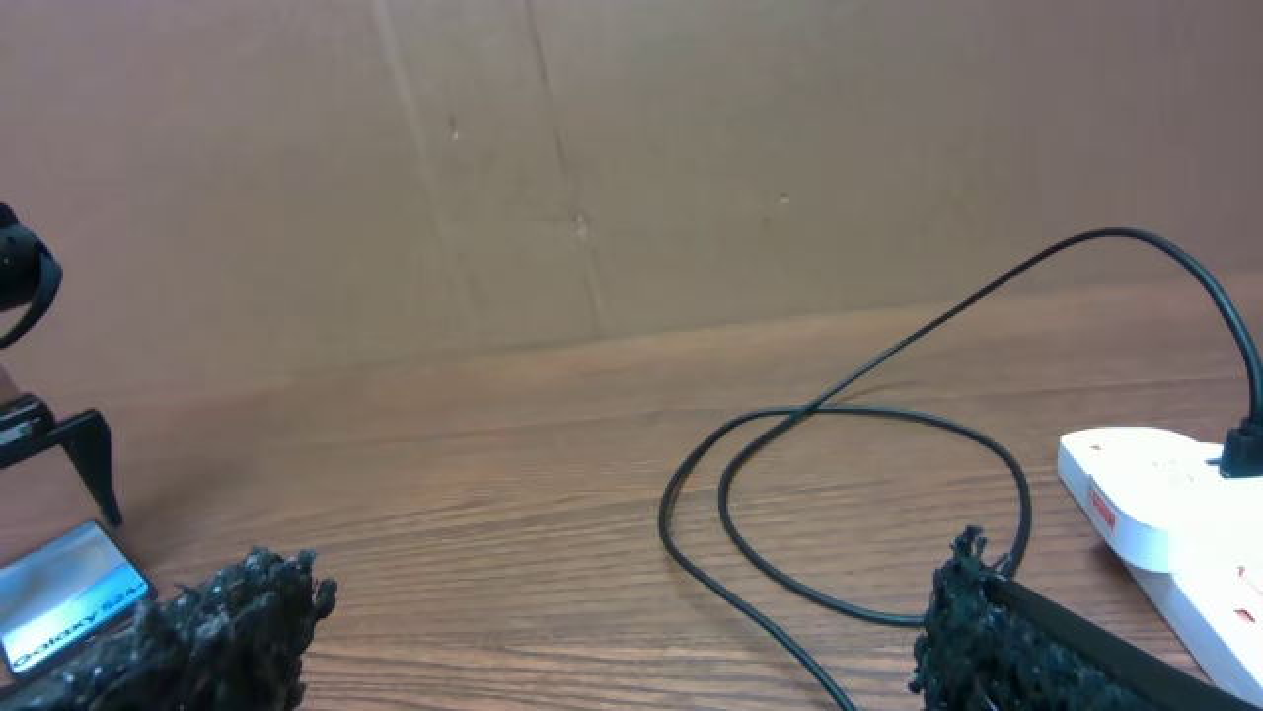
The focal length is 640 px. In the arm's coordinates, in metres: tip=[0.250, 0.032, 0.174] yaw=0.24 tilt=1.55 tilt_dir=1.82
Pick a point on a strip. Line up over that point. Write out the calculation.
Strip: at (1165, 502)
Where the gripper would land: below the picture
Error right in the picture ~ 0.198 m
Error up in the picture ~ 0.138 m
Picture right, in the arm's axes = (cos(yaw), sin(yaw)) = (cos(0.24), sin(0.24)) = (0.971, 0.238)
Picture up, in the arm's axes = (-sin(yaw), cos(yaw)) = (-0.238, 0.971)
Move = error right * picture right + error up * picture up = 0.198 * (0.971, 0.238) + 0.138 * (-0.238, 0.971) = (0.159, 0.181) m
Goal = tip + move = (0.250, 0.032) + (0.159, 0.181) = (0.409, 0.213) m
Length of the move = sqrt(0.159**2 + 0.181**2) = 0.241 m
Already lined up (within 0.02 m)? 0.241 >= 0.02, so no
